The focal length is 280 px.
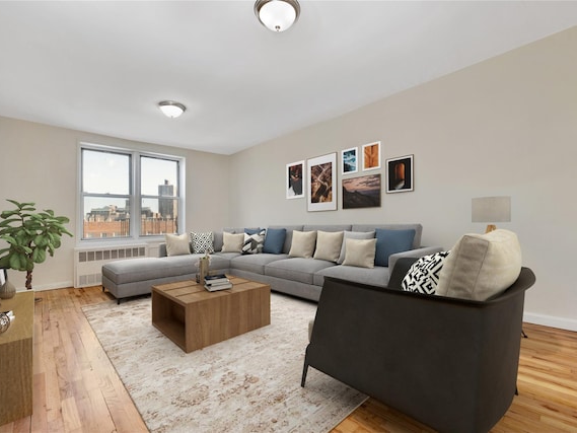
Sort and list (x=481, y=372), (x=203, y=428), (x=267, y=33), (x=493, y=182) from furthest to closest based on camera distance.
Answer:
(x=493, y=182) > (x=267, y=33) > (x=203, y=428) > (x=481, y=372)

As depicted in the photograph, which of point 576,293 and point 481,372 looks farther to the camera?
point 576,293

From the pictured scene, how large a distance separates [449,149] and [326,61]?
5.39 ft

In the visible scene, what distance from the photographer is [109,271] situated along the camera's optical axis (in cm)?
362

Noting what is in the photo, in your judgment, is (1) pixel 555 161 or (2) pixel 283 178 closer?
(1) pixel 555 161

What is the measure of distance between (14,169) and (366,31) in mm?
4973

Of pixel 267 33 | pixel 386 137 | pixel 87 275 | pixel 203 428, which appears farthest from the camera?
pixel 87 275

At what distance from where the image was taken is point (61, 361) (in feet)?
6.72

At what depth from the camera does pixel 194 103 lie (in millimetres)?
3719

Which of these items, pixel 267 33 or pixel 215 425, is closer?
pixel 215 425

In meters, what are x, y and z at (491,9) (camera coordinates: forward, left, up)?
(2.09, -1.52, 1.55)

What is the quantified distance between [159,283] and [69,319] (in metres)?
0.99

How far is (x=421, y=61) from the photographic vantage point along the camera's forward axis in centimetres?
277

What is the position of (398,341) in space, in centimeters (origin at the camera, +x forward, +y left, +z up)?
(121, -47, -54)

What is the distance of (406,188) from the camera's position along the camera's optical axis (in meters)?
3.44

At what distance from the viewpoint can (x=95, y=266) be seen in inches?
179

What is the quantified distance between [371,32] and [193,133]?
3511 millimetres

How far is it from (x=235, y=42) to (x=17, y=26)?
5.48ft

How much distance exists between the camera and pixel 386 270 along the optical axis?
2.90 meters

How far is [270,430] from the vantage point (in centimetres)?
132

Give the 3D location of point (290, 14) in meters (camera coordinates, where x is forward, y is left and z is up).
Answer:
(1.98, -0.02, 1.41)

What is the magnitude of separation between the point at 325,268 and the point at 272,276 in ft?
2.61

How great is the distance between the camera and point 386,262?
3095 mm
